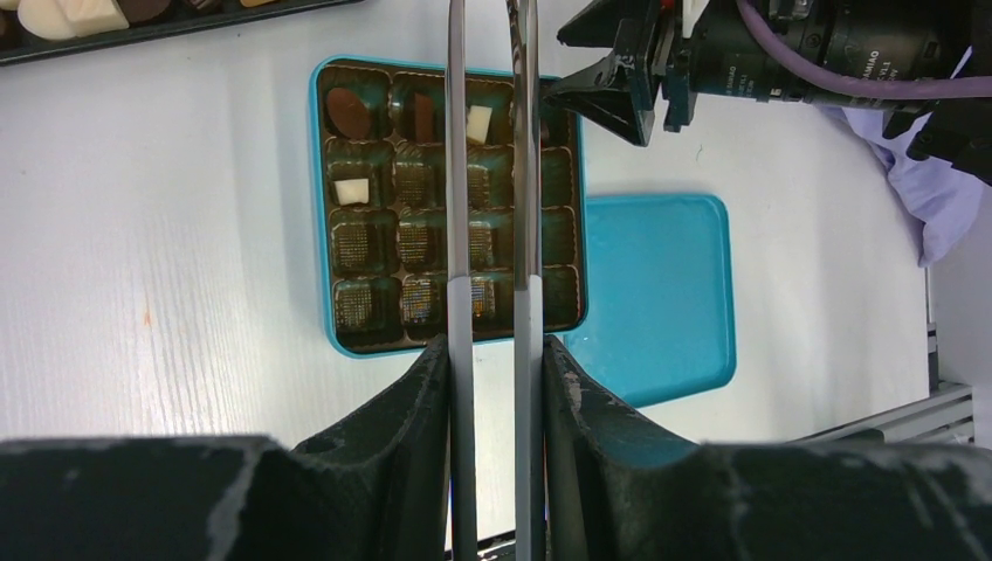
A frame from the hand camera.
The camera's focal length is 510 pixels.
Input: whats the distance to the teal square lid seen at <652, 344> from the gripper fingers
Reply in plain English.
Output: From the end effector fingertips to the teal square lid it is 34.0 cm.
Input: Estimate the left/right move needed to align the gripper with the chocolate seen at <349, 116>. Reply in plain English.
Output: The horizontal offset in the image from the tool tip to the chocolate seen at <349, 116> is 9.5 cm left.
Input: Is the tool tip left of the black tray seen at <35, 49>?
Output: Nope
